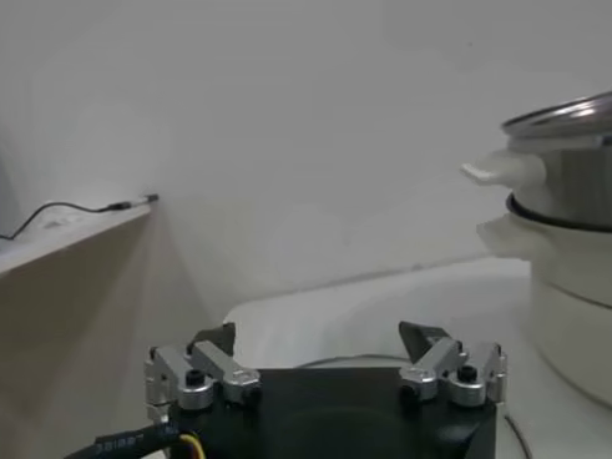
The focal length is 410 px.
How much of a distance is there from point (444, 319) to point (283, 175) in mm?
335

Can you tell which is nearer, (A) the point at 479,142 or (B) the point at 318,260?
(A) the point at 479,142

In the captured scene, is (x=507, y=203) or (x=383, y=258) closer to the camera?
(x=507, y=203)

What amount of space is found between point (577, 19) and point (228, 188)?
0.568 meters

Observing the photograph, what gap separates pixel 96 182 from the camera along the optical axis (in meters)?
0.716

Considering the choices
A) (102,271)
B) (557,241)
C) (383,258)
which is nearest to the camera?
(557,241)

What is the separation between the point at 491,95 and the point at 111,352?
0.816 metres

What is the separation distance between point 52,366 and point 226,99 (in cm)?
65.0

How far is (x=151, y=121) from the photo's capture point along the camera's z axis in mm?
679

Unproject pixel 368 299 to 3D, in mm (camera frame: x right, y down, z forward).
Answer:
(92, 105, 611)

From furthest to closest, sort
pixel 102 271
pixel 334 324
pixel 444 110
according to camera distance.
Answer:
pixel 102 271 → pixel 444 110 → pixel 334 324

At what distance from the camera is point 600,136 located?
0.254m

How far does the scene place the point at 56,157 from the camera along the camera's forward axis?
0.714 meters

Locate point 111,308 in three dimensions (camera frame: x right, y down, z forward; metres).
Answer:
(-0.374, 0.152, 0.773)

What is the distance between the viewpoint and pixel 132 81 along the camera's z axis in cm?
66.7

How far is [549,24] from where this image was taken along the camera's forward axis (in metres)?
0.581

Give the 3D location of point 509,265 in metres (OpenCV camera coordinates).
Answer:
(0.301, 0.053, 0.612)

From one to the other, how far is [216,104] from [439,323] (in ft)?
1.539

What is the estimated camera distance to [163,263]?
0.737 meters

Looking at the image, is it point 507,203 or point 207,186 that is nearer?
point 507,203

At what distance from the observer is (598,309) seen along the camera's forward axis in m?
0.289

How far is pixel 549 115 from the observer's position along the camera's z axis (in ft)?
1.361

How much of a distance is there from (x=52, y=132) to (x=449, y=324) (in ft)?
2.329
